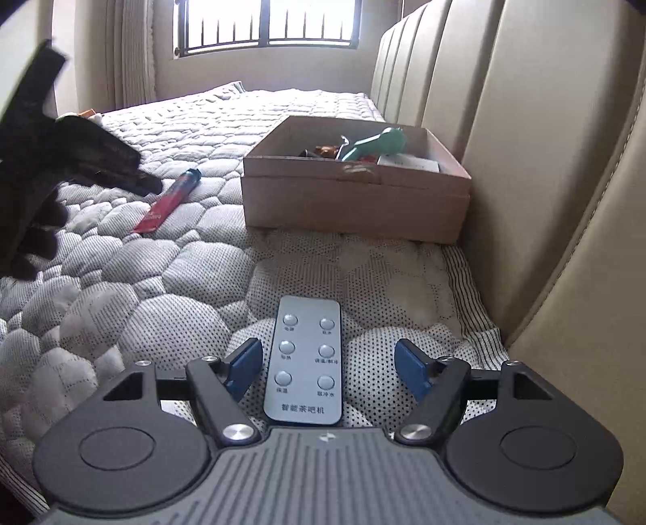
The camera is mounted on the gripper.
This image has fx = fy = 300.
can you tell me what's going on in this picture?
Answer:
a gripper with black and blue fingers is over a quilted bed where a grey remote, a red tube-like item and an open box of odds and ends are lying, with another dark robot arm or gripper at the left.
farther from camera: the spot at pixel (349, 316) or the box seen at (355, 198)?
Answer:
the box seen at (355, 198)
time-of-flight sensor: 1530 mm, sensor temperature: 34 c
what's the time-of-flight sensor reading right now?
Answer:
1530 mm
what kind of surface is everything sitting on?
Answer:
a quilted mattress or bed
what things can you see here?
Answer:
a grey remote, an open box with small items in it, a red tube-like object with a dark blue end, a padded headboard, a window with bars, and some dark gripper parts.
